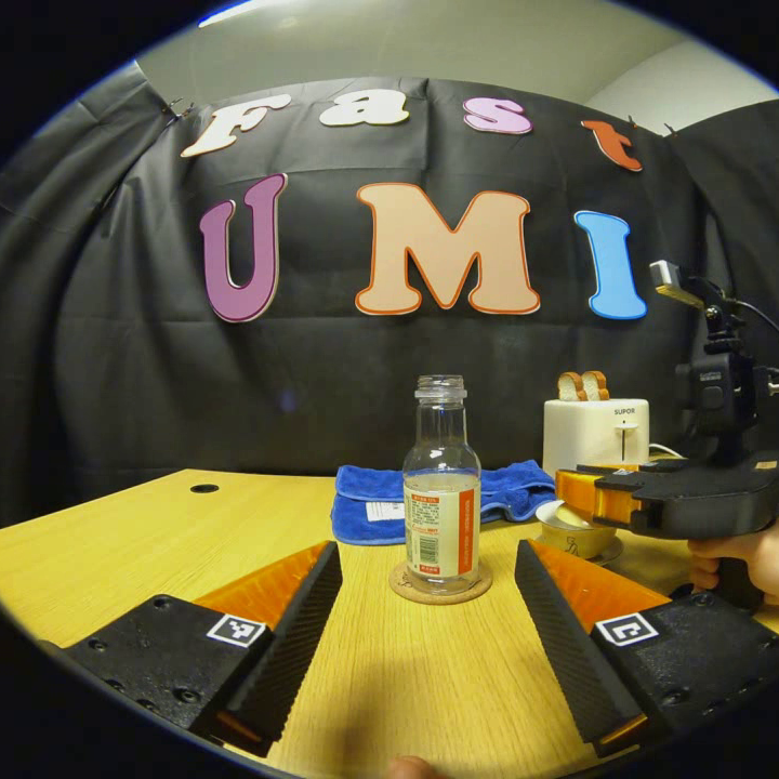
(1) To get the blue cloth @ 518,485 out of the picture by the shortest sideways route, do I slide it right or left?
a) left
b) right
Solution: b
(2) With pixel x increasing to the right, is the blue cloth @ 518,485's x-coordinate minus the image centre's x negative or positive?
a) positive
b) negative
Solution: a
